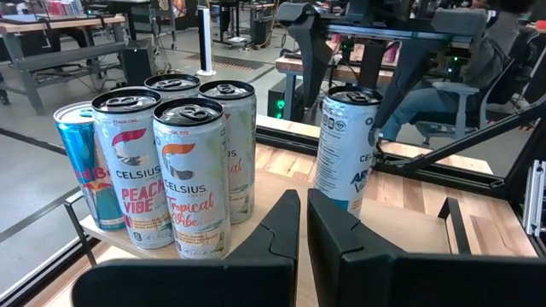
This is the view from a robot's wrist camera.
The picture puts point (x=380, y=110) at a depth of 10 in.
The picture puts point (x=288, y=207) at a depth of 3 in.
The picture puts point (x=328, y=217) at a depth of 3 in.
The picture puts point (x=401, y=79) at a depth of 9 in.
